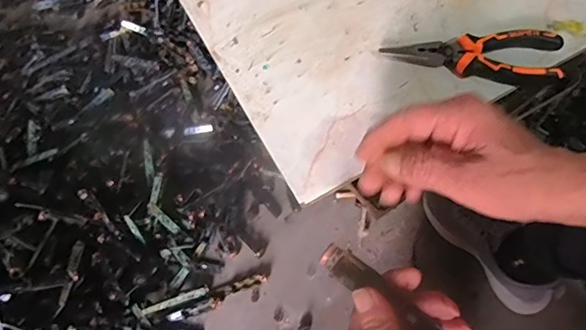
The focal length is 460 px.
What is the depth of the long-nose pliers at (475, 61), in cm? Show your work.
Edge pixels: (384, 55), (564, 39)
True span across the view ≈ 16.5 cm
Apparent span = sqrt((564 - 384)^2 + (55 - 39)^2) = 181 px
Depth = focal length * true span / apparent span = 460 * 16.5 / 181 = 41.9 cm
